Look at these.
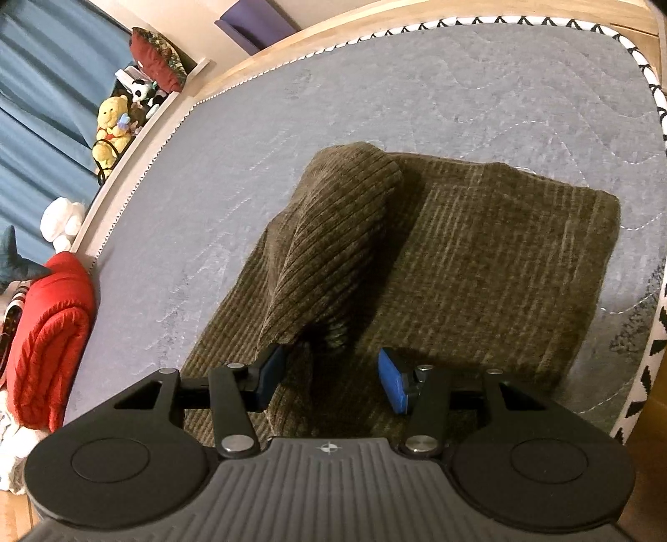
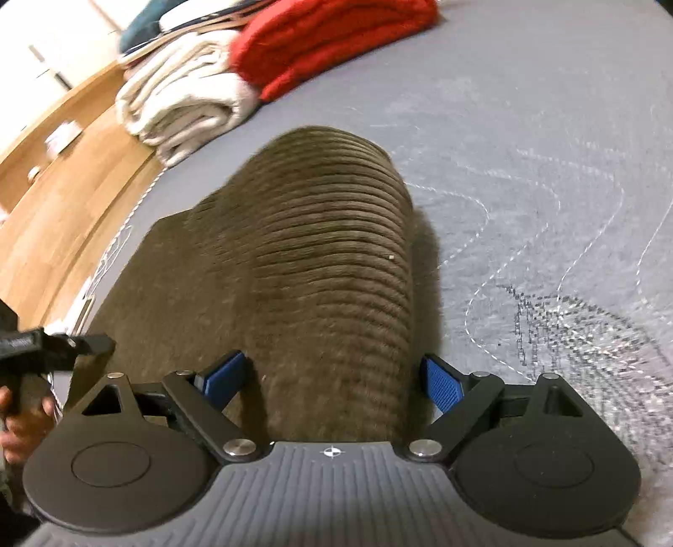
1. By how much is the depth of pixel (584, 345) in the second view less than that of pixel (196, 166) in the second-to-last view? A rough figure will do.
532 mm
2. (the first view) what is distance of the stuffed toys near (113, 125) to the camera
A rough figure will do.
1101 mm
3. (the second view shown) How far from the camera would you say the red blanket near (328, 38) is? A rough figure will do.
688 mm
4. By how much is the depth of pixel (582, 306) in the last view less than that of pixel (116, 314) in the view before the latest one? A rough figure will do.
484 mm
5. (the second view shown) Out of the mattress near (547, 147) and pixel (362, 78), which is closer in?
the mattress near (547, 147)
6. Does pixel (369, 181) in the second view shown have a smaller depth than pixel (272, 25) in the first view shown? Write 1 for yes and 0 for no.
1
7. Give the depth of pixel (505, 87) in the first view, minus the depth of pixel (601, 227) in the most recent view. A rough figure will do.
63 mm
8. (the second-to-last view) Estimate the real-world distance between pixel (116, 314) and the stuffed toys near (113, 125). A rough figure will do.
1116 mm
